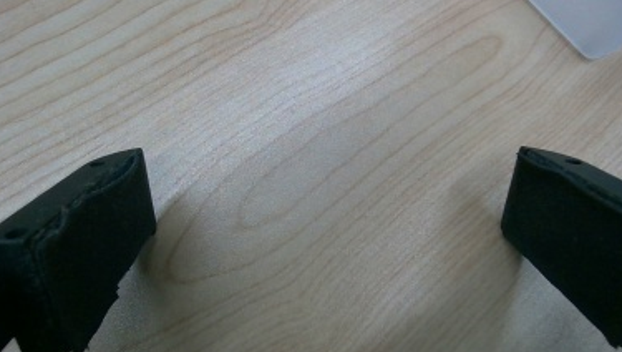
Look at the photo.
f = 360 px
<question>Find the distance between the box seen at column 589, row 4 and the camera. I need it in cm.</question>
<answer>Approximately 12.2 cm.</answer>
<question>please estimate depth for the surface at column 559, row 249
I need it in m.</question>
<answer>Depth: 0.068 m.</answer>
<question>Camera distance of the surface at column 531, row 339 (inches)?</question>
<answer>About 3.4 in from the camera.</answer>
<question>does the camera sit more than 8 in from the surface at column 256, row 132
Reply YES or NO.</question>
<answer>NO</answer>
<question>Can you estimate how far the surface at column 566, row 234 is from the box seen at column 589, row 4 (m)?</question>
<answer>0.101 m or so.</answer>
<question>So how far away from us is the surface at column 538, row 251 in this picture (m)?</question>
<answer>Depth: 0.074 m.</answer>
